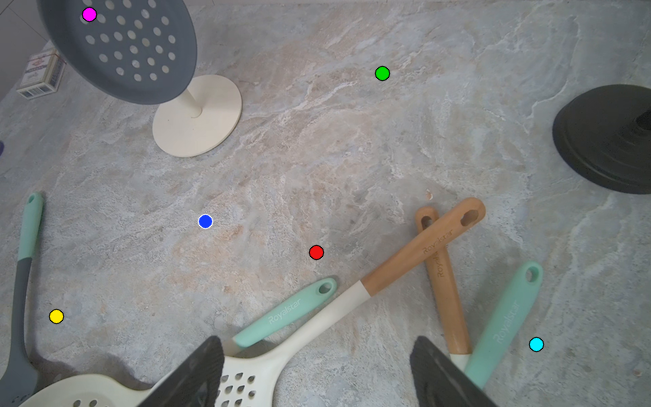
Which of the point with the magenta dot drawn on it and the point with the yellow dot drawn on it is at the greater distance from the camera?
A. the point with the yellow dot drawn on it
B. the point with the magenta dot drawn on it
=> A.
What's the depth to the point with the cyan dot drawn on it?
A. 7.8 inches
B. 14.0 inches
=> A.
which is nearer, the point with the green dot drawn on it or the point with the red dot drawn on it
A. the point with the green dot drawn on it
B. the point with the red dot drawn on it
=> B.
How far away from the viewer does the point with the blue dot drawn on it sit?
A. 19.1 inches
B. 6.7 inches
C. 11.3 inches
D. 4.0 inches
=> C.
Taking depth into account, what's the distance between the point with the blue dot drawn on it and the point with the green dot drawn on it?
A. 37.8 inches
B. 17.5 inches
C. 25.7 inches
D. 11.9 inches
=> D.
